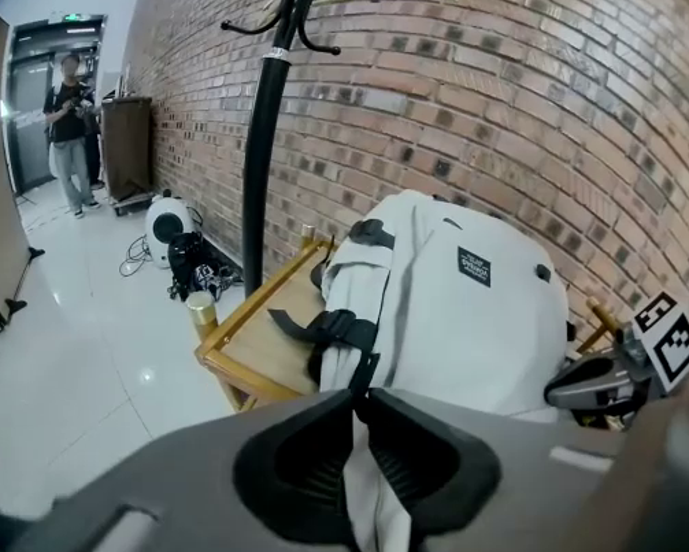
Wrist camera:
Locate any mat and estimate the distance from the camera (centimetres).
I'd need a view that shows the mat, and this one doesn't.

